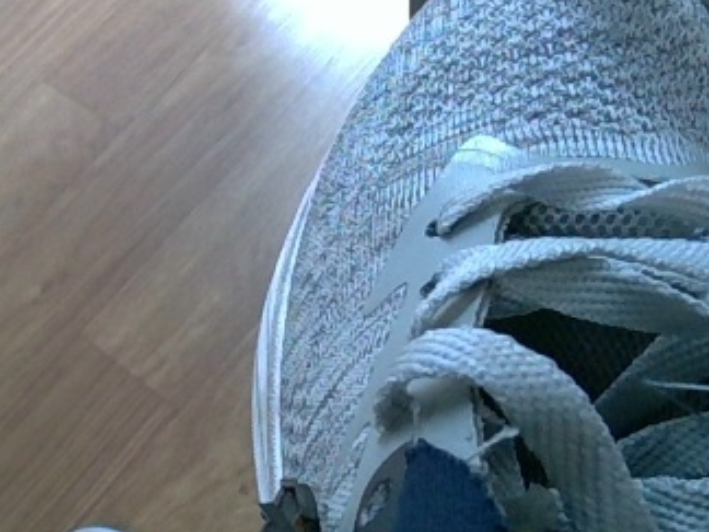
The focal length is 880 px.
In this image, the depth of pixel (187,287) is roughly 67.2 cm.
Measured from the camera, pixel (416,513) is 7.4 cm away.
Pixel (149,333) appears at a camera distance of 65.3 cm.
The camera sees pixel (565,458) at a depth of 8.7 cm.
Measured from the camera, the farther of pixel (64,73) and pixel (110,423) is pixel (64,73).
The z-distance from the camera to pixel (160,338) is 65.0 cm.
